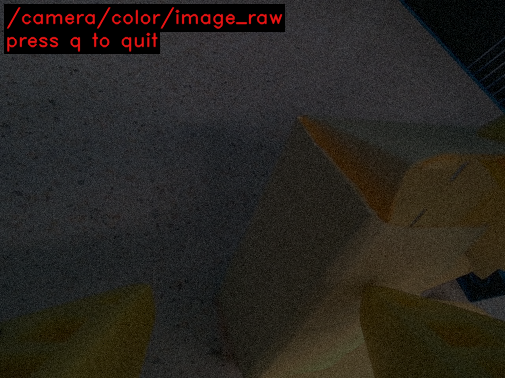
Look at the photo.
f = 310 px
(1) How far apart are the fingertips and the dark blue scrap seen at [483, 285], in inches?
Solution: 9.3 in
